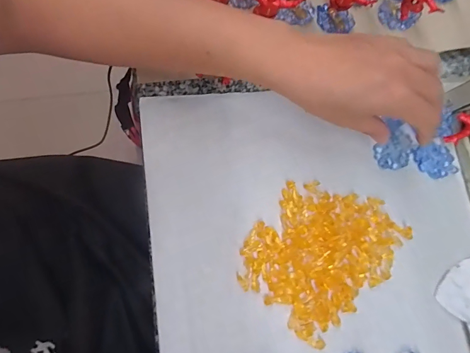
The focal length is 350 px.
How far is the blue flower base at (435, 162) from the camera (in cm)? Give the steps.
Endpoints: (416, 166), (453, 155)
Real size ~ 3.4 cm
Apparent size = sqrt((453 - 416)**2 + (166 - 155)**2) = 39 px
Depth = focal length * real size / apparent size = 350 * 3.4 / 39 = 30.5 cm
